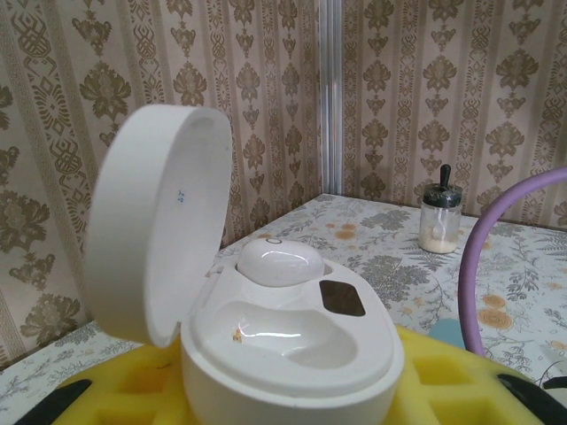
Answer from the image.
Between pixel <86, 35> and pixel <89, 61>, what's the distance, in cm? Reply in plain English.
The real-world distance between pixel <86, 35> and pixel <89, 61> is approximately 3.0 cm.
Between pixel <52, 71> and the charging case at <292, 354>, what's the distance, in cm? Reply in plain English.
The real-world distance between pixel <52, 71> and the charging case at <292, 354> is approximately 48.0 cm.
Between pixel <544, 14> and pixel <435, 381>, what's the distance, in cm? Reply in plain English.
The real-world distance between pixel <544, 14> and pixel <435, 381> is approximately 79.4 cm.
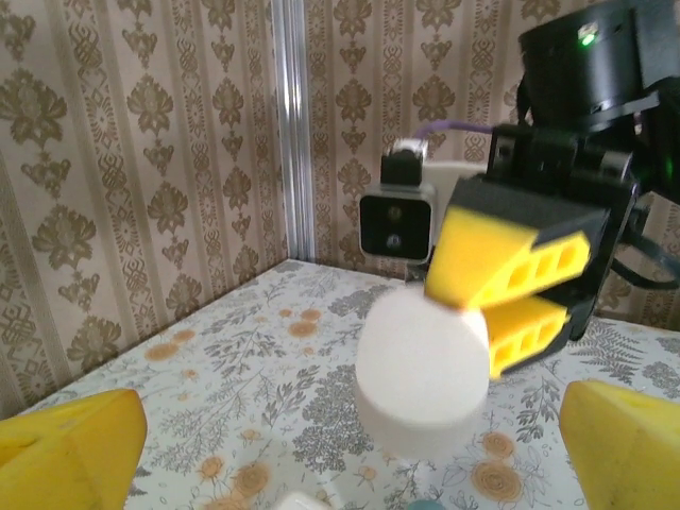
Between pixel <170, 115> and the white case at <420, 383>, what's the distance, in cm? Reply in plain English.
The real-world distance between pixel <170, 115> and the white case at <420, 383> is approximately 55.3 cm.
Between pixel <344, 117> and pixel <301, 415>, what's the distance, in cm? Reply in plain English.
The real-world distance between pixel <344, 117> and pixel <301, 415> is approximately 51.7 cm.
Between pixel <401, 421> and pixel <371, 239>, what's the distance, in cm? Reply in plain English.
The real-world distance between pixel <401, 421> and pixel <371, 239> is approximately 14.2 cm.
